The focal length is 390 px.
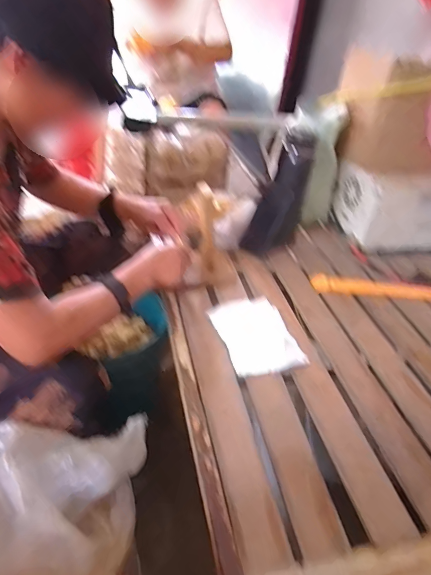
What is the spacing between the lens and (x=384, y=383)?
63.6 cm

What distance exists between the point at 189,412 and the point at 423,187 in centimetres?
72.7

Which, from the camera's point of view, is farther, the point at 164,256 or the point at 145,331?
the point at 145,331

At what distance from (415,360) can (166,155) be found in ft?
2.45

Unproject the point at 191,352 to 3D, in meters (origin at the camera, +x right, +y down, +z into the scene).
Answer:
(-0.039, 0.104, 0.627)

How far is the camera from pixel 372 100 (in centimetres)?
81.9

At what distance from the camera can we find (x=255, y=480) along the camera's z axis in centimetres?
47.8

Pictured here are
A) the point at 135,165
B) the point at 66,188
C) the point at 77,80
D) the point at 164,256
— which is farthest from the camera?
the point at 135,165

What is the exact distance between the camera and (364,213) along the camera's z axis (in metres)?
0.89

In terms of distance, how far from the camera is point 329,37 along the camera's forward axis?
1.73 metres

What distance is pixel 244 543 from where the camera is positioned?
42.9cm

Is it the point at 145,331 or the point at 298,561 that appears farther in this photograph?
the point at 145,331

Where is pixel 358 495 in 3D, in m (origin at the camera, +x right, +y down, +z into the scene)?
(0.175, 0.254, 0.474)

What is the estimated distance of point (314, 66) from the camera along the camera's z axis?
5.929ft

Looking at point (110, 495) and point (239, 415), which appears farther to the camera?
point (110, 495)

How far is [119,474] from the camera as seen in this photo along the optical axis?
0.57 metres

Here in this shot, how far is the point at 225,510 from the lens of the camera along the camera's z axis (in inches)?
17.97

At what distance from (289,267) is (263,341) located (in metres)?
0.23

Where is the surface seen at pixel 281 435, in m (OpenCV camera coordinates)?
(0.092, 0.208, 0.547)

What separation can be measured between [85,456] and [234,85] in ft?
7.30

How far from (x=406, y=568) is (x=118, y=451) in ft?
1.27

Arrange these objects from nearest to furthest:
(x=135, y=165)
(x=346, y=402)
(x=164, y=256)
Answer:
(x=346, y=402) < (x=164, y=256) < (x=135, y=165)

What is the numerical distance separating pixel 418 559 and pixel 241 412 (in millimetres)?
253
